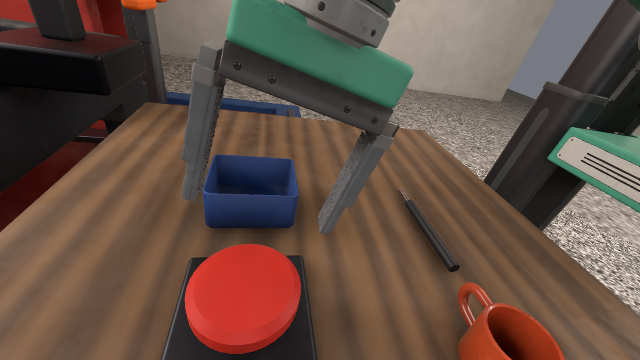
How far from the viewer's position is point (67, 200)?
0.351 metres

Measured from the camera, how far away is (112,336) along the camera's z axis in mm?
231

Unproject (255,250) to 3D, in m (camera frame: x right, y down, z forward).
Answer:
(-0.065, 0.071, 0.264)

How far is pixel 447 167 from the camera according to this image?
637 mm

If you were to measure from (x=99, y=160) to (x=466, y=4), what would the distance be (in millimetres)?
5890

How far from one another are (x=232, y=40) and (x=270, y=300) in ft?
0.641

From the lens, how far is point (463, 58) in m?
5.105

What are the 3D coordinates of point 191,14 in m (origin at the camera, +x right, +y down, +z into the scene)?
(-1.963, -2.529, 4.017)

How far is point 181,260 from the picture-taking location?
0.305m

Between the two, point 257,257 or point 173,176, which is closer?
point 257,257

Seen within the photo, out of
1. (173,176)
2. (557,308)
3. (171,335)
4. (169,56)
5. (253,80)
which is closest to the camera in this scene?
(253,80)

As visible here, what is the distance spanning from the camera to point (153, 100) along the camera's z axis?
5.089 ft

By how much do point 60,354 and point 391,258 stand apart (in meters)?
0.346

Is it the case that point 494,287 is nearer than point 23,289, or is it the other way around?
point 23,289

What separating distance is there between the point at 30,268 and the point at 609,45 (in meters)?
0.954

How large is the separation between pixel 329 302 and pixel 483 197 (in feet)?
1.399

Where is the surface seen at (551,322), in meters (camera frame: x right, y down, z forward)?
(0.282, 0.174, 0.320)

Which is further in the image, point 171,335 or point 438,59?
point 438,59

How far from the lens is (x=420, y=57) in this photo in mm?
4958

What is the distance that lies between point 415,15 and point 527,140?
16.102 feet

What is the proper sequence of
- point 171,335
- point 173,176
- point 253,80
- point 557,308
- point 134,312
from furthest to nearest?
point 173,176 → point 557,308 → point 134,312 → point 171,335 → point 253,80

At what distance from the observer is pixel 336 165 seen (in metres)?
0.553

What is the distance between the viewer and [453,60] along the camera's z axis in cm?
509.5
